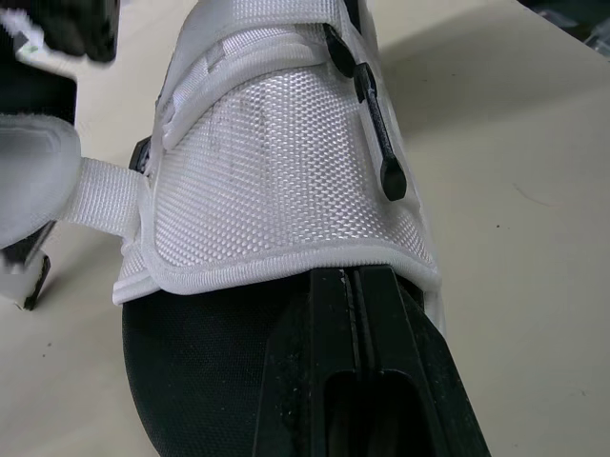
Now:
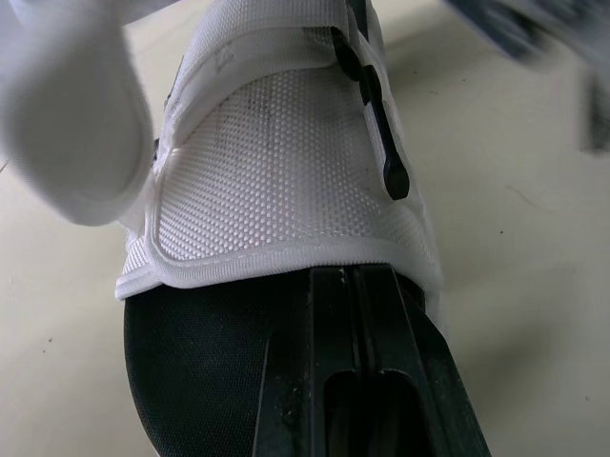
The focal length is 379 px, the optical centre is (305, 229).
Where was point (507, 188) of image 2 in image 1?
[504, 183]
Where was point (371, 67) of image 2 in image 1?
[365, 64]
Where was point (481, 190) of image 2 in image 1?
[478, 186]
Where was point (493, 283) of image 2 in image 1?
[491, 282]
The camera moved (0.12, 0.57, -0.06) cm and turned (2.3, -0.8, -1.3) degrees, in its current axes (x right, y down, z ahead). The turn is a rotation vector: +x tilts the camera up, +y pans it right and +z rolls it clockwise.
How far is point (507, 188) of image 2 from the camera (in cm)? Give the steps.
Same point in image 1: (504, 183)
Lens distortion: small
Without the rotation = (504, 183) rotated by (-2.3, 0.8, 1.3) degrees = (511, 203)
Disparity in y = 203 − 188 = 15 px
Pixels from centre = 203 − 229 = -26 px
Depth = (focal length × move down − pixels from centre × move ahead) ÷ disparity = (379 × 0.57 − (-26) × (-0.06)) ÷ 15 = (216.03 − 1.56) ÷ 15 = 214.47 ÷ 15 = 14.3 cm
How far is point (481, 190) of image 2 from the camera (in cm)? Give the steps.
Same point in image 1: (478, 186)
Lens distortion: small
Without the rotation = (478, 186) rotated by (-2.3, 0.8, 1.3) degrees = (485, 205)
Disparity in y = 205 − 190 = 15 px
Pixels from centre = 205 − 229 = -24 px
Depth = (focal length × move down − pixels from centre × move ahead) ÷ disparity = (379 × 0.57 − (-24) × (-0.06)) ÷ 15 = (216.03 − 1.44) ÷ 15 = 214.59 ÷ 15 = 14.3 cm
